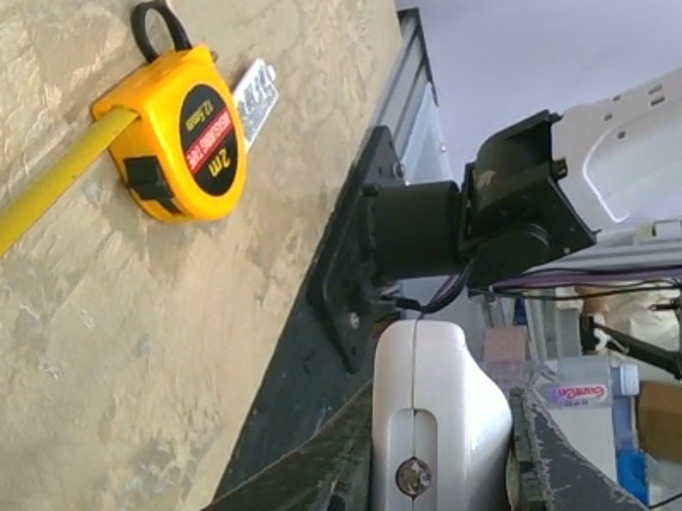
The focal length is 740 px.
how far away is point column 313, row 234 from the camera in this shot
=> Looks like 420 millimetres.
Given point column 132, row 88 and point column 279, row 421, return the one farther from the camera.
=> Probably point column 279, row 421.
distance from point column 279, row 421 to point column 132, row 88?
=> Close to 170 millimetres.
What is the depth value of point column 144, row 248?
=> 272 millimetres or so.
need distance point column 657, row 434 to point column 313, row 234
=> About 3129 millimetres.
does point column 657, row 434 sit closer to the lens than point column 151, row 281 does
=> No.
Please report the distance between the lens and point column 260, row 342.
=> Approximately 348 millimetres.
